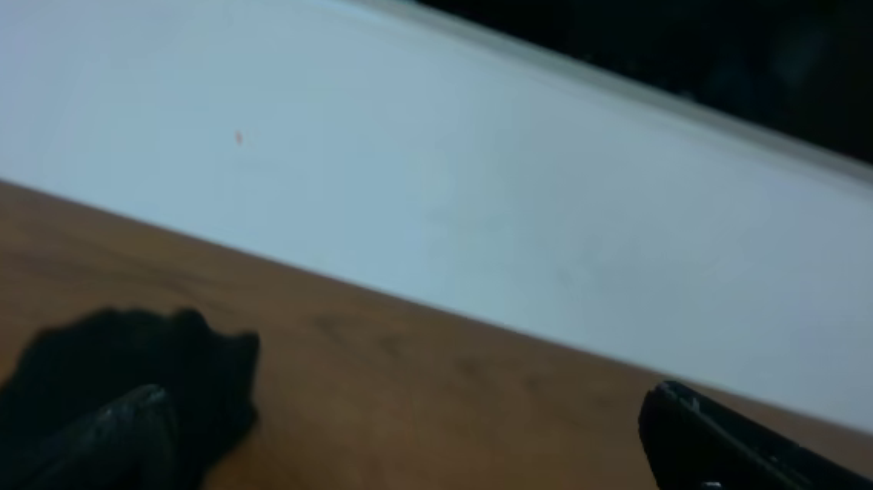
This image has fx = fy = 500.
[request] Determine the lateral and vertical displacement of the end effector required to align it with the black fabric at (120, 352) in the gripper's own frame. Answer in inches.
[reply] 10 inches left, 9 inches down
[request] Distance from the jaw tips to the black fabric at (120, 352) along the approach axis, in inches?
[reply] approx. 11 inches
